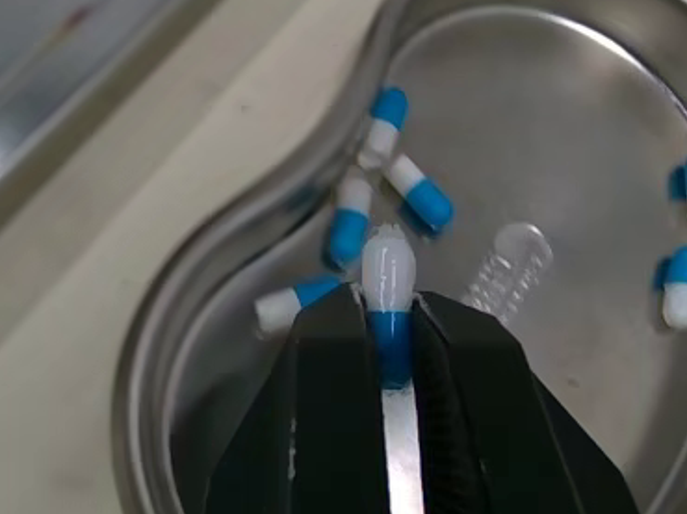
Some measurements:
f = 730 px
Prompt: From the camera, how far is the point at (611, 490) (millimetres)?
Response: 66

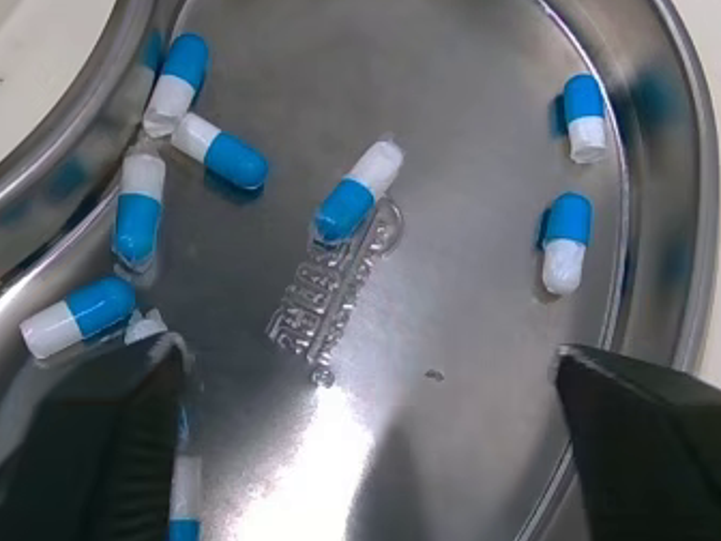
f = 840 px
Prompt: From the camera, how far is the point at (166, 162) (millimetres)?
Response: 156

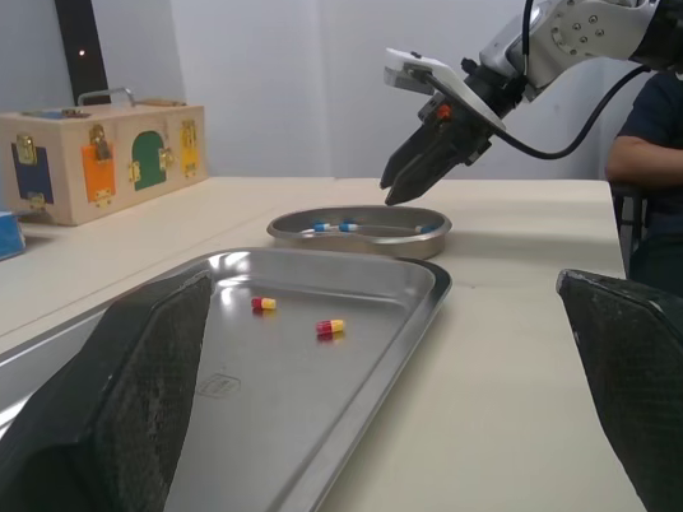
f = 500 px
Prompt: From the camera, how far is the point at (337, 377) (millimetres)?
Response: 271

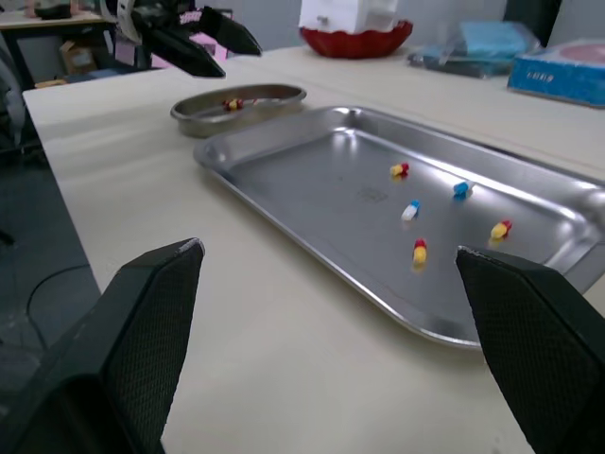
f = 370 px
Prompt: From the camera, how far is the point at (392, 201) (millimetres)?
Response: 296

